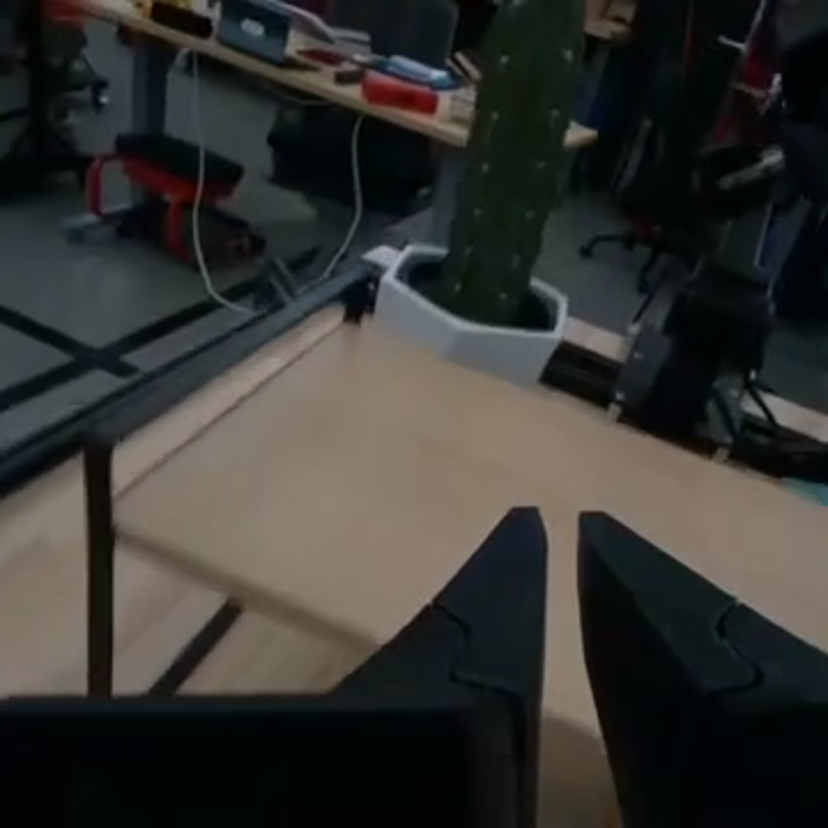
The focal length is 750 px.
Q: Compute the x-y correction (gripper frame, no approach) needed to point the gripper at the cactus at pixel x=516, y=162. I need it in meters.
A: right 0.004 m, up 0.049 m
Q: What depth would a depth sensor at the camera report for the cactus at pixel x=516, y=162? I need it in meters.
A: 0.479 m
